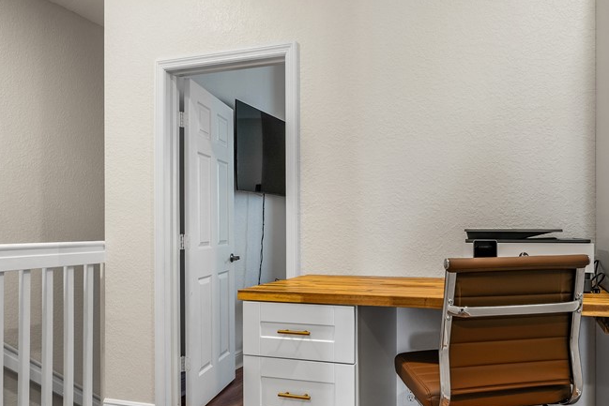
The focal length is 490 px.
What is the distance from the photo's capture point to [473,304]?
1.38 m

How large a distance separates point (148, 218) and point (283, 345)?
1438mm

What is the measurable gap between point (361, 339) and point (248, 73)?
2.86 m

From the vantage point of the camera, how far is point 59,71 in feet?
13.4

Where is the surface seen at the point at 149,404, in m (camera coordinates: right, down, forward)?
(-0.85, 1.14, 2.88)

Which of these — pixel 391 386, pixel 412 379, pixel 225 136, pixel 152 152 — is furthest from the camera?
pixel 225 136

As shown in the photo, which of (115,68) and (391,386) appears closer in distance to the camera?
(391,386)

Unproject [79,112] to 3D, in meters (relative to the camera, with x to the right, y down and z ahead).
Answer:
(-1.74, -0.70, 4.21)

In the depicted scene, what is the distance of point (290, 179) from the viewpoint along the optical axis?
101 inches

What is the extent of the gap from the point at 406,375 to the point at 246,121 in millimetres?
2671

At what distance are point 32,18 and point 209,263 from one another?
224cm

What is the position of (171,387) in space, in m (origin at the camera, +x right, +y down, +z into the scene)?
(-0.74, 1.05, 2.89)

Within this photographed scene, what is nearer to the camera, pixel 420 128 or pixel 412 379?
pixel 412 379

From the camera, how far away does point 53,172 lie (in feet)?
13.0

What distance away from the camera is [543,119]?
2.05 meters

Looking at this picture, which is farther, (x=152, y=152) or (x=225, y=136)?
(x=225, y=136)

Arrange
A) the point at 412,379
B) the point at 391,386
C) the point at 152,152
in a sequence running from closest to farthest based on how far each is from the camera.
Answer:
the point at 412,379, the point at 391,386, the point at 152,152

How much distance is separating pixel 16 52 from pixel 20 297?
194 cm

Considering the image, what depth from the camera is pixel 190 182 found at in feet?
10.1

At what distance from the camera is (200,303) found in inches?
123

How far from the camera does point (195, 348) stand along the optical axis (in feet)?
10.0

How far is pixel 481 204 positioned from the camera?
7.03 ft

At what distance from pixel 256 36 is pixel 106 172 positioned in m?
1.18
